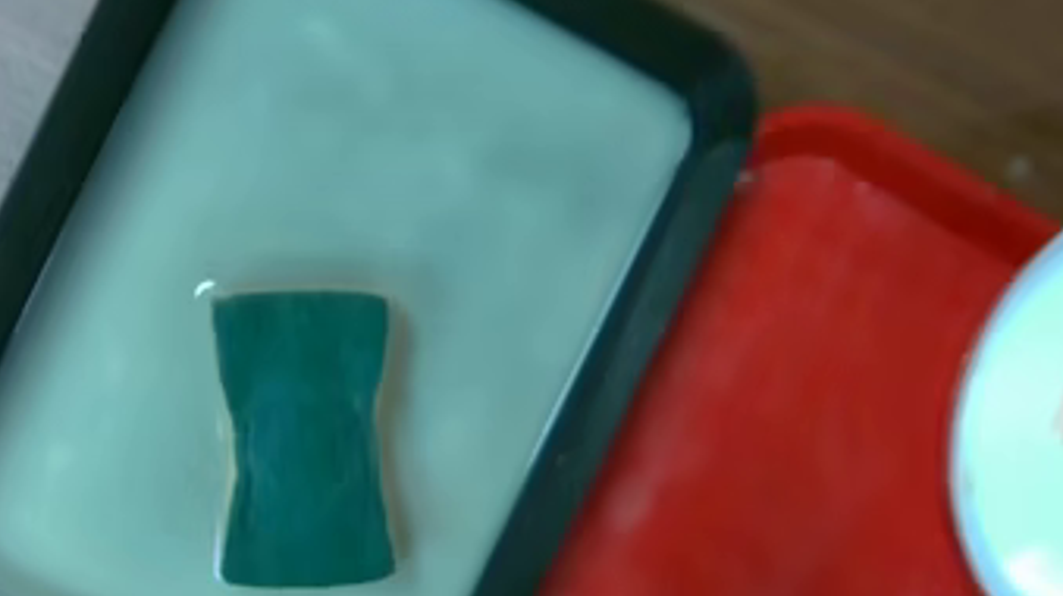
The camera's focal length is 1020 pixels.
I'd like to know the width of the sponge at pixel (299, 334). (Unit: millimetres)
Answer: 43 millimetres or so.
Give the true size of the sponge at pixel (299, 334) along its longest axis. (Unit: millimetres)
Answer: Probably 87 millimetres.
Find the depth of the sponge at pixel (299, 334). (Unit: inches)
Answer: 11.9 inches from the camera.
